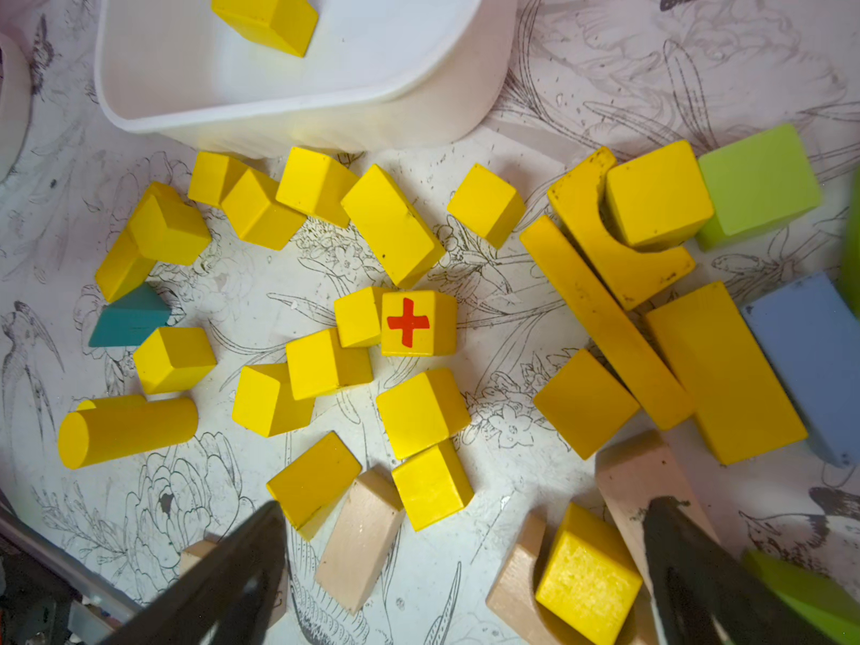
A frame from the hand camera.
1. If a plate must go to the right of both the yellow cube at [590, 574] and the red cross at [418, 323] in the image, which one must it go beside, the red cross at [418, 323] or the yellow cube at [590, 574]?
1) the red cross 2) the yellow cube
2
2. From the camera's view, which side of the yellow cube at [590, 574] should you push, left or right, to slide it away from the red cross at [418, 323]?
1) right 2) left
2
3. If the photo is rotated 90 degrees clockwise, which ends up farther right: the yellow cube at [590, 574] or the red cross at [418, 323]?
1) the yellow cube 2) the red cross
2
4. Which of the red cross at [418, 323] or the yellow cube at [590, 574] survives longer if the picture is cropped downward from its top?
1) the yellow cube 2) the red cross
1
